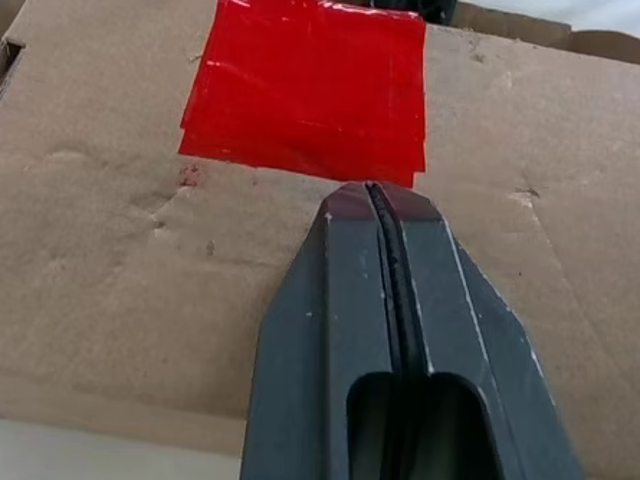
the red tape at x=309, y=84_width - 0.047 meters
